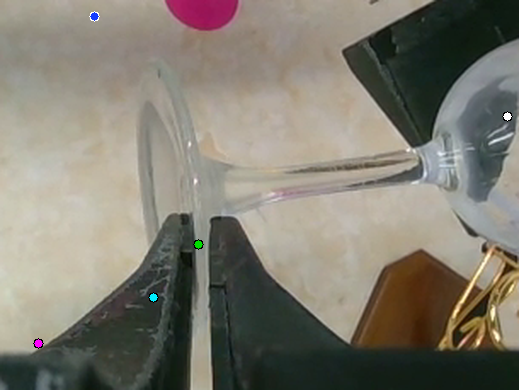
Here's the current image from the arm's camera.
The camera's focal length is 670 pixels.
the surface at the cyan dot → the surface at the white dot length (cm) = 12.3
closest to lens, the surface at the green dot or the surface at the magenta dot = surface at the green dot
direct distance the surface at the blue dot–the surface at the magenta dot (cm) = 28.1
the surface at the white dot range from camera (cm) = 17.9
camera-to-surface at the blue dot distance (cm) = 58.0
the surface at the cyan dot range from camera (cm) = 9.3
